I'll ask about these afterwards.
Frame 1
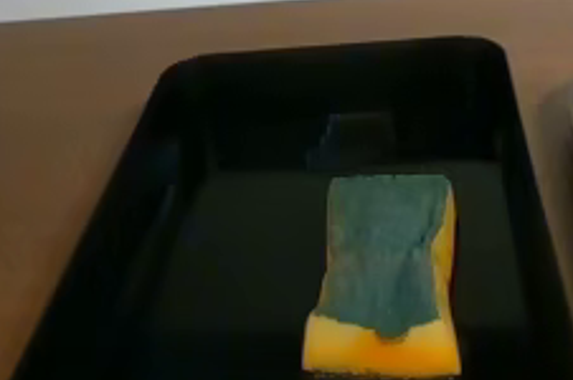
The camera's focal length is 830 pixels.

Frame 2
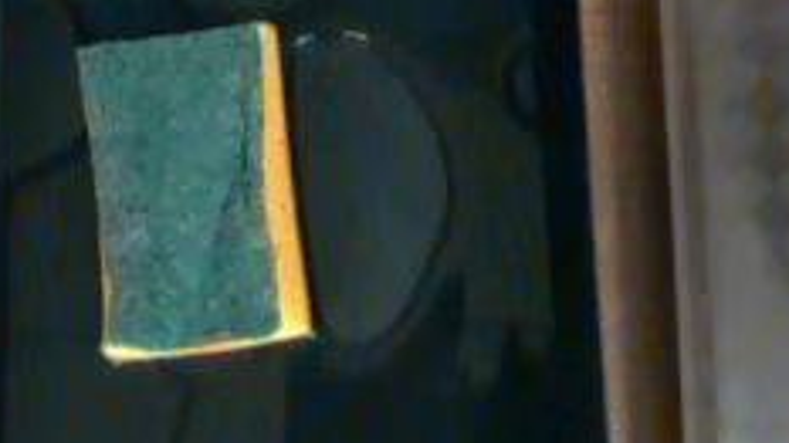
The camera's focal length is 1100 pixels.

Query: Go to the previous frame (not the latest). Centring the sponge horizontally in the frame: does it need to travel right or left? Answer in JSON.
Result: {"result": "left"}
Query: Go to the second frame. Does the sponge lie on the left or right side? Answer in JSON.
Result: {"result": "left"}
